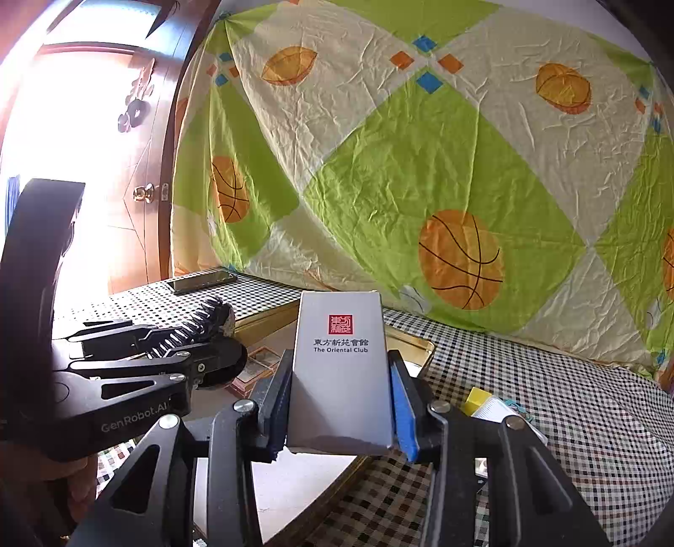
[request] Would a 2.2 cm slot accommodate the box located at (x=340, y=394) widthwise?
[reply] No.
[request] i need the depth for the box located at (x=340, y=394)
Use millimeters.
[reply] Around 97 mm.
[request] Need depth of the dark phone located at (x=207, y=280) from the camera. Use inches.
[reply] About 20.5 in.
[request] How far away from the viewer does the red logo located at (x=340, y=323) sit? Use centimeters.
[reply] I'd estimate 11.8 cm.
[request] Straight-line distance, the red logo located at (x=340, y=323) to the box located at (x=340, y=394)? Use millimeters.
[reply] Roughly 33 mm in a straight line.
